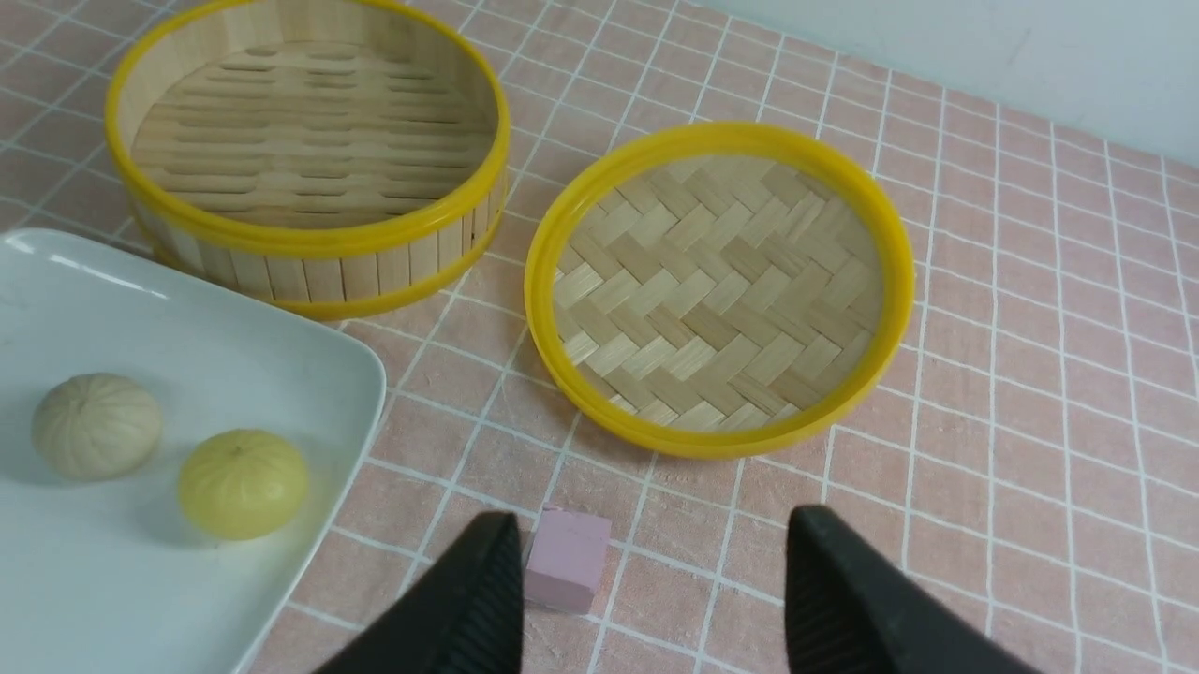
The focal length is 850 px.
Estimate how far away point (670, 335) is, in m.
0.51
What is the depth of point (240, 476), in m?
0.38
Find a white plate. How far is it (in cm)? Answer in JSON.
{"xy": [135, 597], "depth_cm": 38.4}
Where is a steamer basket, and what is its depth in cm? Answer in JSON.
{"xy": [305, 113], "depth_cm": 55.1}
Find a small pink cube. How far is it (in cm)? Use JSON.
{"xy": [564, 569], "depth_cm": 39.2}
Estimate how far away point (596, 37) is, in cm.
69.8
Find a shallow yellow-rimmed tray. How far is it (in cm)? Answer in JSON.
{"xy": [717, 277], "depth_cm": 52.8}
